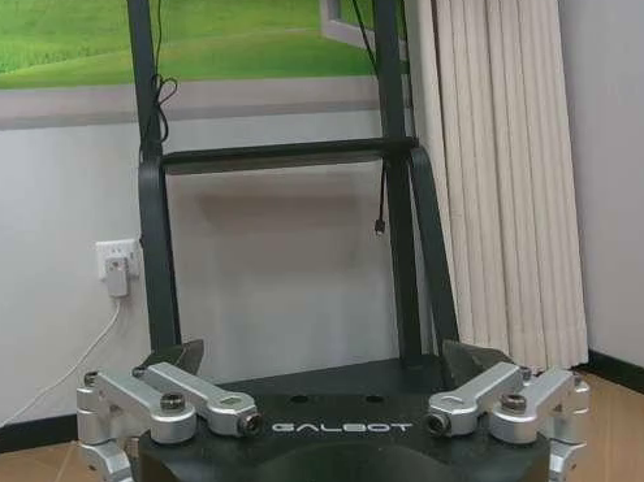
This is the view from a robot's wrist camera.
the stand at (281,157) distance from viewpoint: 93.2 centimetres
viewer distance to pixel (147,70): 98.1 centimetres
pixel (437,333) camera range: 97.6 centimetres
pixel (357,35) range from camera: 122.2 centimetres
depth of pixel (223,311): 118.1 centimetres
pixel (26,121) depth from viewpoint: 104.2 centimetres
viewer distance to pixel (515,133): 118.9 centimetres
